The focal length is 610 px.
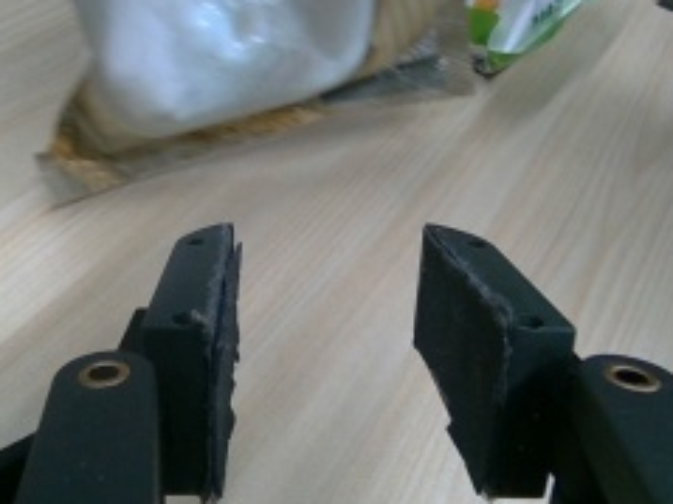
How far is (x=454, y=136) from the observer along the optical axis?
250mm

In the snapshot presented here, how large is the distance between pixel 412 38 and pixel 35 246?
0.131 meters

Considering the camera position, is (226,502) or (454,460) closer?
(226,502)

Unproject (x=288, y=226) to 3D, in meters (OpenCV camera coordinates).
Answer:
(-0.016, -0.008, 0.202)

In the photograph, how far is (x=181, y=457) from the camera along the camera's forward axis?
0.251 feet

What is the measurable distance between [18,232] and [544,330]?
0.157 m

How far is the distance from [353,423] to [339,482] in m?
0.016

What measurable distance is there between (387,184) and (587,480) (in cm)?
16.3

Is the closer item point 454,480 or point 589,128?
point 454,480

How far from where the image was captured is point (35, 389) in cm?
15.0

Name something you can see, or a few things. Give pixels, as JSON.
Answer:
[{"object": "bag", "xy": [229, 12]}]

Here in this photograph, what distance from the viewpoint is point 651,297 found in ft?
0.735

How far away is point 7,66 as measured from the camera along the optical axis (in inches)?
8.41

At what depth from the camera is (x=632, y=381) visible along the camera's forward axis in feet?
0.237

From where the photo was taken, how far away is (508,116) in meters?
0.267

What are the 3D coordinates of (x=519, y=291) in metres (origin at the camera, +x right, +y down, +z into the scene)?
(0.024, 0.005, 0.083)

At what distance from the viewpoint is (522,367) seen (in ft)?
0.248

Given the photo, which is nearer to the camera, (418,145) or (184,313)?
(184,313)
